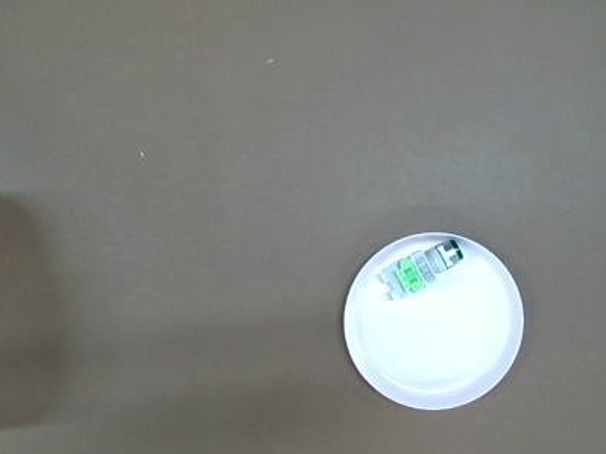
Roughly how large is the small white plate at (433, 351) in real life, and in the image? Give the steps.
Actual size ≈ 18.5 cm
Opposite edges: (345, 321), (523, 321)
Size in the image = 523 - 345 = 178 px
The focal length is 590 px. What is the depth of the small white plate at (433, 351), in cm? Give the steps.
Distance from the camera = focal length · actual size / size in the image = 590 · 18.5 / 178 = 61.3 cm
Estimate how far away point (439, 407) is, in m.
0.614
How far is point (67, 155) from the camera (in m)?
0.626
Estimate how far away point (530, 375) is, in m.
0.623
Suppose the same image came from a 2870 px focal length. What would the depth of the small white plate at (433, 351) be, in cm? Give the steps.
Distance from the camera = focal length · actual size / size in the image = 2870 · 18.5 / 178 = 298.3 cm
